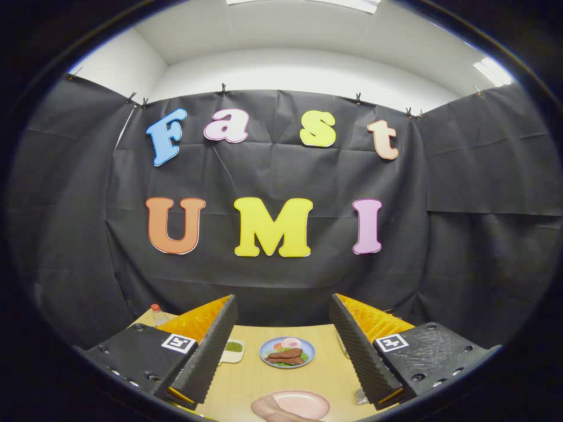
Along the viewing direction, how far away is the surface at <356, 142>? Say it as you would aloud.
Nine hundred seven millimetres
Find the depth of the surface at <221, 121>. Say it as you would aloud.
Eight hundred forty millimetres
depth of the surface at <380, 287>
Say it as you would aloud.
Eight hundred fifty-five millimetres
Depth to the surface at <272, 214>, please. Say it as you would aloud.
Eight hundred thirty-nine millimetres
